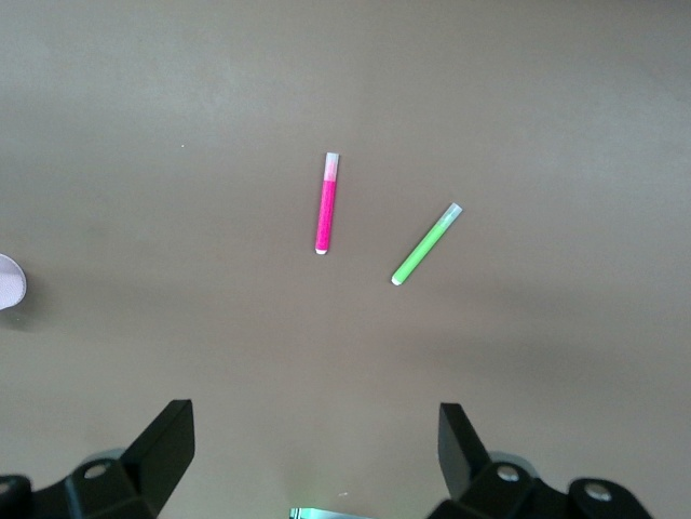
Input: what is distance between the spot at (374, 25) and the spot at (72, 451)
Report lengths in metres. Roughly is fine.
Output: 0.78 metres
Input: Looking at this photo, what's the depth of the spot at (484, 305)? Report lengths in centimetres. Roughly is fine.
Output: 58 centimetres
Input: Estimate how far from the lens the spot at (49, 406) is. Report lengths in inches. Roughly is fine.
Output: 26 inches
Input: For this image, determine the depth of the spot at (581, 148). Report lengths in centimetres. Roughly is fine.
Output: 53 centimetres
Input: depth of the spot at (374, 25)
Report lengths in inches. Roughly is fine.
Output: 20 inches
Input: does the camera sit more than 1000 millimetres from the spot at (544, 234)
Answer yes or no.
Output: No
